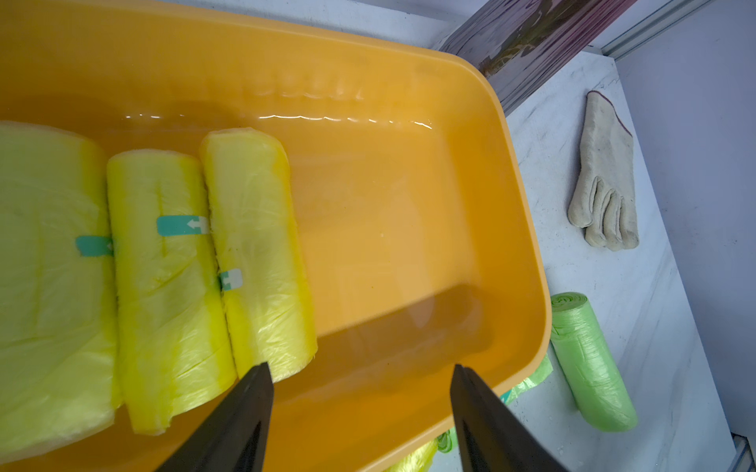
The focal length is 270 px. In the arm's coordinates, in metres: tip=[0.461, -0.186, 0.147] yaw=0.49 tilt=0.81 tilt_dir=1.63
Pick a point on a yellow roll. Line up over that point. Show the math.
Yellow roll: pixel (264, 279)
Spot straight below the gripper: (320, 348)
Error right in the picture ≈ -0.038 m
Error up in the picture ≈ 0.039 m
Picture right, in the arm's axes = (cos(yaw), sin(yaw)) = (cos(0.49), sin(0.49)) = (0.882, 0.471)
Picture up, in the arm's axes = (-sin(yaw), cos(yaw)) = (-0.471, 0.882)
Move = error right × picture right + error up × picture up = -0.038 × (0.882, 0.471) + 0.039 × (-0.471, 0.882) = (-0.052, 0.017) m
Target = tip + move = (0.461, -0.186) + (-0.052, 0.017) = (0.409, -0.169) m
Distance to move = √((-0.052)² + 0.017²) = 0.055 m
Lined up to begin with (within 0.02 m)? 0.055 ≥ 0.02, so no
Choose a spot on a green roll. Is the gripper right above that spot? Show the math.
Green roll: pixel (594, 379)
Spot straight below the gripper: (320, 348)
Error right in the picture ≈ 0.296 m
Error up in the picture ≈ -0.048 m
Picture right, in the arm's axes = (cos(yaw), sin(yaw)) = (cos(0.49), sin(0.49)) = (0.882, 0.471)
Picture up, in the arm's axes = (-sin(yaw), cos(yaw)) = (-0.471, 0.882)
Move = error right × picture right + error up × picture up = 0.296 × (0.882, 0.471) + (-0.048) × (-0.471, 0.882) = (0.284, 0.097) m
Target = tip + move = (0.461, -0.186) + (0.284, 0.097) = (0.745, -0.089) m
Distance to move = √(0.284² + 0.097²) = 0.300 m
Lined up (within 0.02 m)? 0.300 ≥ 0.02, so no
